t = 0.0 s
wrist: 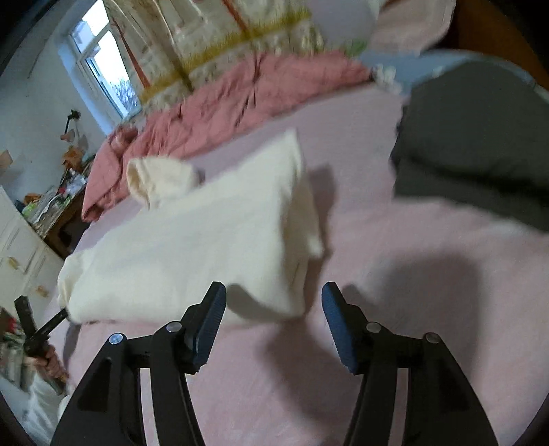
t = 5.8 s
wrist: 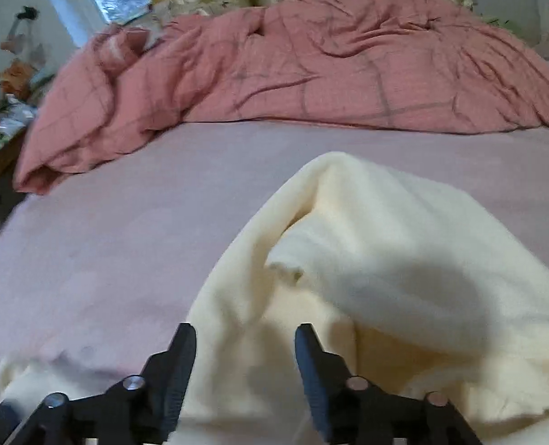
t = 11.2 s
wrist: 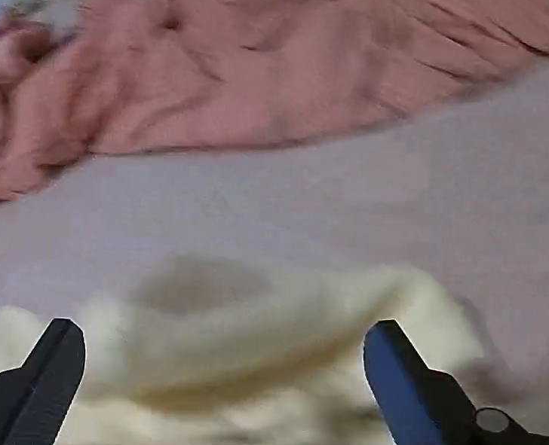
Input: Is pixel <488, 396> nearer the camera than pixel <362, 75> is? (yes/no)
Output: yes
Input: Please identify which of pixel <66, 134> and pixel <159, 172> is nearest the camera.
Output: pixel <159, 172>
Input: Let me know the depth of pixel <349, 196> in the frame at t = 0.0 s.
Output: 213 millimetres
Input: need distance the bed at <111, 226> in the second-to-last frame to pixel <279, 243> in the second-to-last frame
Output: 296 millimetres
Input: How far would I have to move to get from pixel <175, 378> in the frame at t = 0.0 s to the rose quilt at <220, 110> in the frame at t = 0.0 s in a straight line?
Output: 681 millimetres
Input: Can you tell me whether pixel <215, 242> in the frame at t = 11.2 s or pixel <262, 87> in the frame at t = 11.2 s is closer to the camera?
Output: pixel <215, 242> in the frame at t = 11.2 s
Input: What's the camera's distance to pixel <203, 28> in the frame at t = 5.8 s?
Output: 471 millimetres
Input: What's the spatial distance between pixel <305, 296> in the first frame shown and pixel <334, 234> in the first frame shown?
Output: 65 millimetres
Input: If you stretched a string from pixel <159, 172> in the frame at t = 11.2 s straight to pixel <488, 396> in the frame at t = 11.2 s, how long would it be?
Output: 466 millimetres
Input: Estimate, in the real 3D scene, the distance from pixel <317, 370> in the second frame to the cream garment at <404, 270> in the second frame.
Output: 78 millimetres
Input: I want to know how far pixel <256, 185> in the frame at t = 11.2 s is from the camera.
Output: 454 millimetres
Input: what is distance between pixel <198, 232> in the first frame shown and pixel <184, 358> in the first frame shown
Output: 137 millimetres
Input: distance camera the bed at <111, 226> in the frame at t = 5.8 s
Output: 343 millimetres
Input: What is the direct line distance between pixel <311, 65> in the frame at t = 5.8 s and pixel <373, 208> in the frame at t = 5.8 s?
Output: 362 millimetres
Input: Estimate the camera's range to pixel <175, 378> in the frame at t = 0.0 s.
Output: 47 millimetres
